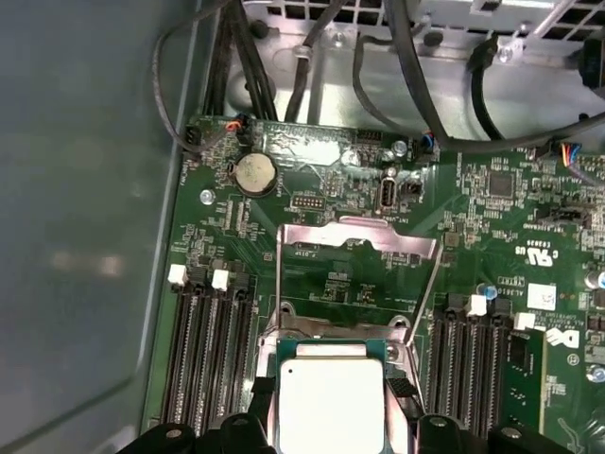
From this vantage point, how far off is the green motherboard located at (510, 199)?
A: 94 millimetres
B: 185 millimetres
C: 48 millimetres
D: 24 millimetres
B
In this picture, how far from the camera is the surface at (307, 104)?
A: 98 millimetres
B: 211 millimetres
B
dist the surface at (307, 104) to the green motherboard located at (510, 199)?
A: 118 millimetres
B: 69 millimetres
A
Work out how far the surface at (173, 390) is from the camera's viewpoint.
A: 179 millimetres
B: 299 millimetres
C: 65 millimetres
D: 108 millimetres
A
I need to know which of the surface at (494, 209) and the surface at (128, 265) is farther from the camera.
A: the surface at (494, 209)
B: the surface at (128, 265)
A
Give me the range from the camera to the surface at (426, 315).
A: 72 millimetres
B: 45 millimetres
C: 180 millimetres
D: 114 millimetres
C
